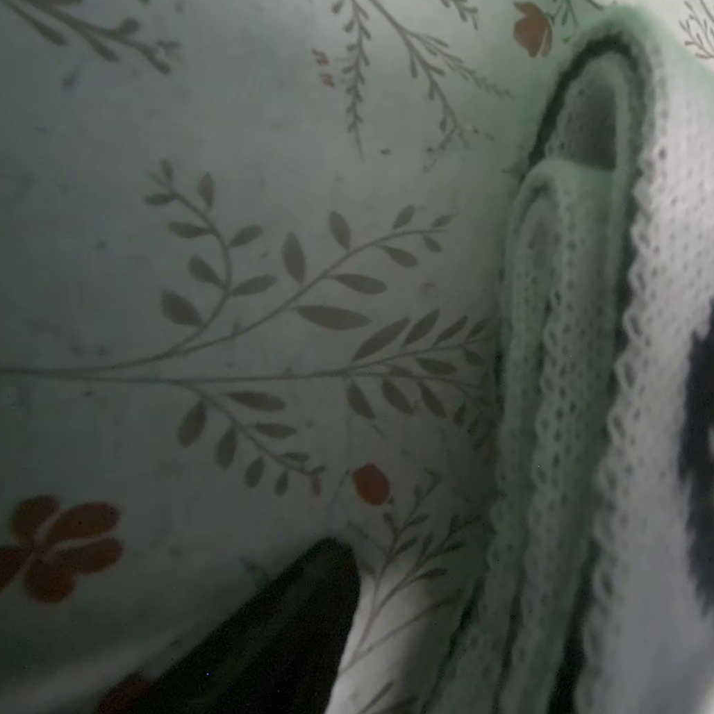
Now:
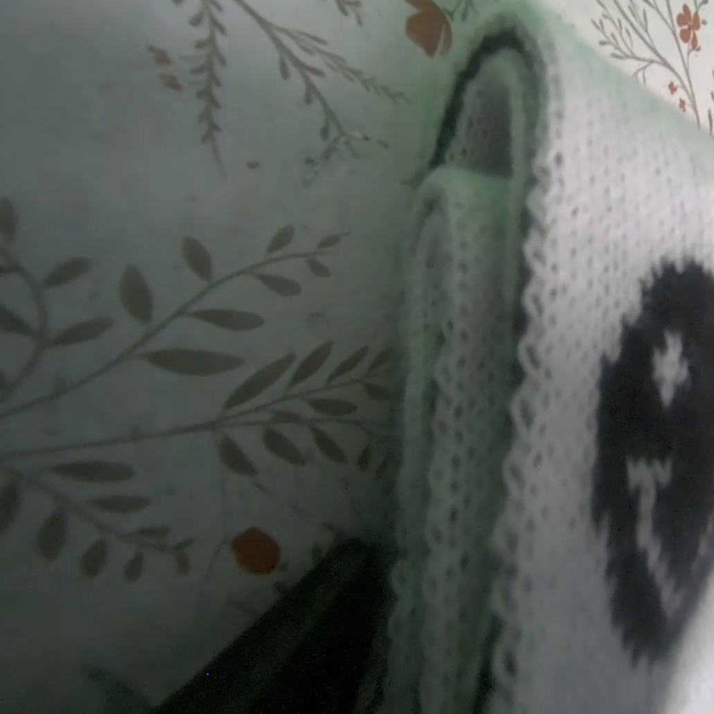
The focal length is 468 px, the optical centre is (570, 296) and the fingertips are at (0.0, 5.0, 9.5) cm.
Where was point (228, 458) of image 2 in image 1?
[354, 402]
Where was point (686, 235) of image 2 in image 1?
out of view
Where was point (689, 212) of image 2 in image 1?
out of view
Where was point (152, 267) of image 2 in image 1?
[306, 235]
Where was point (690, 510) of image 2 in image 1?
out of view
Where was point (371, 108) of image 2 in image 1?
[481, 103]
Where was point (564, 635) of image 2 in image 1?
[650, 571]
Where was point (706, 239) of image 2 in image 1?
out of view
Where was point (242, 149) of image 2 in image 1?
[377, 138]
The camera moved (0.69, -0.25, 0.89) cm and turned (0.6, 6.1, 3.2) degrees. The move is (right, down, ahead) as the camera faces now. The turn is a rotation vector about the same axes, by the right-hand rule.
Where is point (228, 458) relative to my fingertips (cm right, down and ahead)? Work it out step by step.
In image 1: (354, 402)
Lens distortion: small
With the camera's turn undone = (354, 402) rotated by (-0.6, -6.1, -3.2) degrees = (296, 427)
Parallax in x = 296 - 228 = 68 px
Pixels from centre = 296 - 570 = -274 px
Depth = (focal length * move right - pixels from centre * move ahead) / parallax = (468 * 0.69 - (-274) * 0.89) / 68 = (322.92 - (-243.86)) / 68 = 566.78 / 68 = 8.3 cm
Right of the camera ~ -6.1 cm
Down from the camera ~ 2.7 cm
From the fingertips = (right, down, depth) - fingertips = (-6.1, 2.7, 8.3) - (0.0, 5.0, 9.5) = (-6.1, -2.3, -1.2) cm
Between the fingers? no
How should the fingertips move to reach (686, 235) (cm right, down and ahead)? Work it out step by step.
In image 1: out of view, so can't triangulate
Depth by eye ~ 7.8 cm
Right of the camera = (x - centre x) * depth / focal length = (686 - 570) * 7.8 / 468 = 1.9 cm
Down from the camera = (y - centre y) * depth / focal length = (235 - 296) * 7.8 / 468 = -1.0 cm
From the fingertips = (right, down, depth) - fingertips = (1.9, -1.0, 7.8) - (0.0, 5.0, 9.5) = (1.9, -6.0, -1.7) cm
Between the fingers? no
